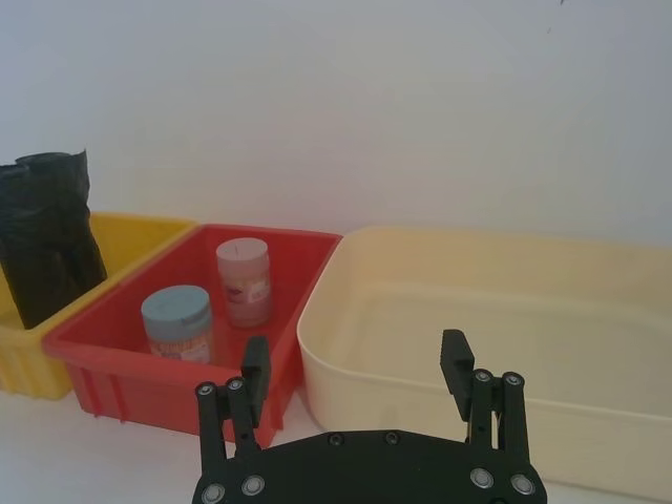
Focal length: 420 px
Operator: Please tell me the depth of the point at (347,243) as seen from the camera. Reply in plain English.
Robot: Roughly 444 mm.
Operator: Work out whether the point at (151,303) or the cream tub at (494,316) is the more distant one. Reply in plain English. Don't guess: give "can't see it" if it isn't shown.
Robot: The cream tub at (494,316) is the farther one.
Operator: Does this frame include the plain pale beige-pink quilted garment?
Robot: no
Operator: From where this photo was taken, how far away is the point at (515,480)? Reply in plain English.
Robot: It's 99 mm away.
